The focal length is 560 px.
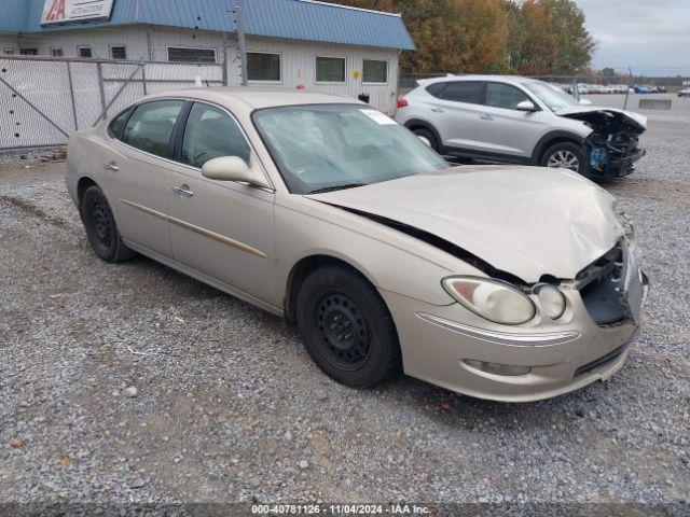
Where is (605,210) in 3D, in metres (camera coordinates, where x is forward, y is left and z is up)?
(3.43, -1.60, 0.29)

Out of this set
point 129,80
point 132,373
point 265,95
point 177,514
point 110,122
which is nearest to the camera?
point 177,514

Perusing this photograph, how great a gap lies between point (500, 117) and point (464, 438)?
764 centimetres

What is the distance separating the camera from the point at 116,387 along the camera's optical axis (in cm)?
321

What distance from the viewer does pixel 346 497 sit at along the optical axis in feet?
7.97

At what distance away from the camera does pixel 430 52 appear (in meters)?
33.7

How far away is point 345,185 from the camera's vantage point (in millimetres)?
3498

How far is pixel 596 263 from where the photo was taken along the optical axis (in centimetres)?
298

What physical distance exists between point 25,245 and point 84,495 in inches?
165

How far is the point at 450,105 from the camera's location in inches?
396

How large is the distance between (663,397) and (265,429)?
222 centimetres

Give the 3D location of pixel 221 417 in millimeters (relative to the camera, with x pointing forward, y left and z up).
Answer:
(2951, 653, -841)

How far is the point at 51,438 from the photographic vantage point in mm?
2775

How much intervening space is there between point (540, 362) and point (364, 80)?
66.8 feet

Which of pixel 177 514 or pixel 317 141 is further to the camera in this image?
pixel 317 141

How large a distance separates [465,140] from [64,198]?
6.49 metres

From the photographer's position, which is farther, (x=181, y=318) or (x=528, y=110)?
(x=528, y=110)

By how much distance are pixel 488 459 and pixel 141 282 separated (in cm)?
328

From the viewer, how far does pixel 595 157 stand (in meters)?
8.63

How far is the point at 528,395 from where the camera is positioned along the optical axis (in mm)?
2652

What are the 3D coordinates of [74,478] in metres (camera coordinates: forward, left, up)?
(2.52, 1.22, -0.99)

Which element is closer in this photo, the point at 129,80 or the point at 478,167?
the point at 478,167

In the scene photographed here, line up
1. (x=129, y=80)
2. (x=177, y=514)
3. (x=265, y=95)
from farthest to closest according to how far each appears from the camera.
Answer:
(x=129, y=80) > (x=265, y=95) > (x=177, y=514)
